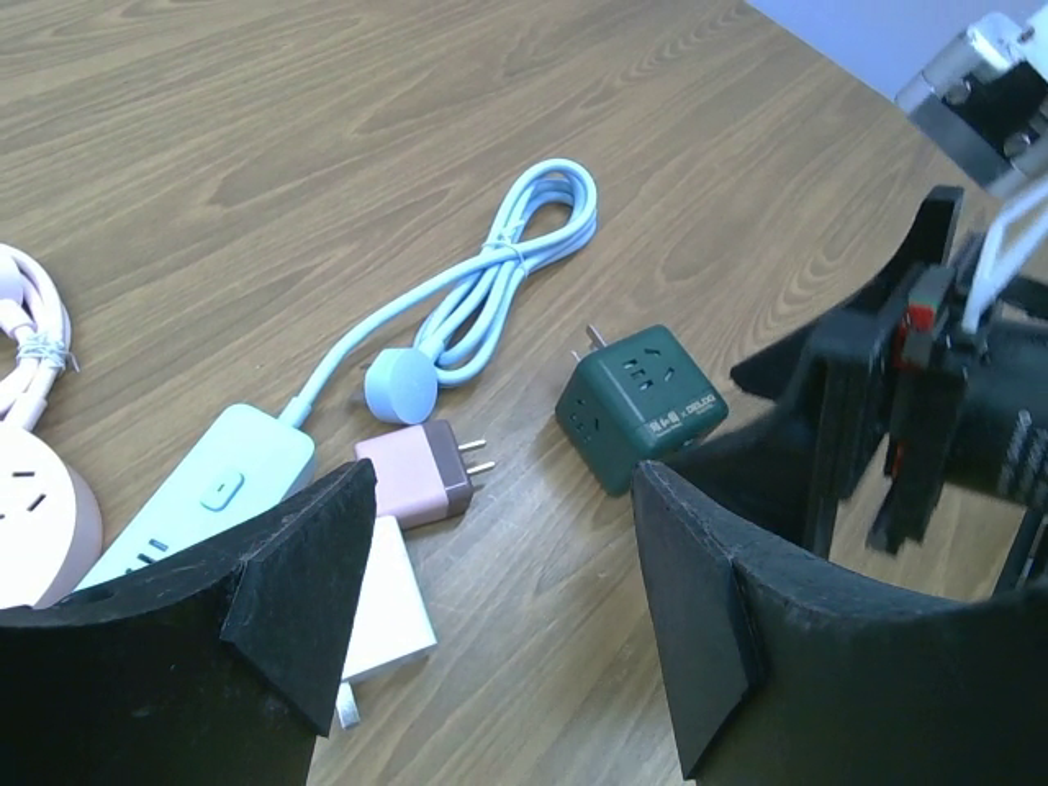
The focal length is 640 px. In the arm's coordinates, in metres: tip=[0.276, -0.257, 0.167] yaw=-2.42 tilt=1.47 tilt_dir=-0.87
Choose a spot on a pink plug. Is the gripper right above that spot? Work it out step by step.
Pink plug: at (418, 475)
Going straight down, the gripper lands at: (445, 630)
Gap right in the picture ≈ -0.019 m
Gap up in the picture ≈ 0.059 m
Picture right, in the arm's axes = (cos(yaw), sin(yaw)) = (cos(-2.42), sin(-2.42)) = (-0.751, -0.661)
Picture up, in the arm's axes = (-sin(yaw), cos(yaw)) = (0.661, -0.751)
Move = gap right · picture right + gap up · picture up = -0.019 · (-0.751, -0.661) + 0.059 · (0.661, -0.751) = (0.053, -0.032) m
Goal = tip + move = (0.276, -0.257) + (0.053, -0.032) = (0.329, -0.289) m
Length of the move = √(0.053² + (-0.032)²) = 0.062 m
Lined up (within 0.02 m)? 0.062 ≥ 0.02, so no
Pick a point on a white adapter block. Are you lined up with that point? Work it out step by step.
White adapter block: at (385, 614)
Going straight down, the gripper lands at: (445, 630)
Gap right in the picture ≈ -0.026 m
Gap up in the picture ≈ -0.002 m
Picture right, in the arm's axes = (cos(yaw), sin(yaw)) = (cos(-2.42), sin(-2.42)) = (-0.751, -0.661)
Picture up, in the arm's axes = (-sin(yaw), cos(yaw)) = (0.661, -0.751)
Move = gap right · picture right + gap up · picture up = -0.026 · (-0.751, -0.661) + (-0.002) · (0.661, -0.751) = (0.018, 0.019) m
Goal = tip + move = (0.276, -0.257) + (0.018, 0.019) = (0.294, -0.238) m
Length of the move = √(0.018² + 0.019²) = 0.026 m
Lined up (within 0.02 m)? 0.026 ≥ 0.02, so no
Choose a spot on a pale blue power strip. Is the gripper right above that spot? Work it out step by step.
Pale blue power strip: at (205, 500)
Going straight down, the gripper lands at: (445, 630)
Gap right in the picture ≈ -0.102 m
Gap up in the picture ≈ 0.037 m
Picture right, in the arm's axes = (cos(yaw), sin(yaw)) = (cos(-2.42), sin(-2.42)) = (-0.751, -0.661)
Picture up, in the arm's axes = (-sin(yaw), cos(yaw)) = (0.661, -0.751)
Move = gap right · picture right + gap up · picture up = -0.102 · (-0.751, -0.661) + 0.037 · (0.661, -0.751) = (0.101, 0.040) m
Goal = tip + move = (0.276, -0.257) + (0.101, 0.040) = (0.377, -0.217) m
Length of the move = √(0.101² + 0.040²) = 0.109 m
Lined up (within 0.02 m)? 0.109 ≥ 0.02, so no
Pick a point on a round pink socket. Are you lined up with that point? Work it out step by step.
Round pink socket: at (33, 510)
Going straight down, the gripper lands at: (445, 630)
Gap right in the picture ≈ -0.161 m
Gap up in the picture ≈ 0.028 m
Picture right, in the arm's axes = (cos(yaw), sin(yaw)) = (cos(-2.42), sin(-2.42)) = (-0.751, -0.661)
Picture up, in the arm's axes = (-sin(yaw), cos(yaw)) = (0.661, -0.751)
Move = gap right · picture right + gap up · picture up = -0.161 · (-0.751, -0.661) + 0.028 · (0.661, -0.751) = (0.139, 0.085) m
Goal = tip + move = (0.276, -0.257) + (0.139, 0.085) = (0.415, -0.172) m
Length of the move = √(0.139² + 0.085²) = 0.163 m
Lined up (within 0.02 m)? 0.163 ≥ 0.02, so no
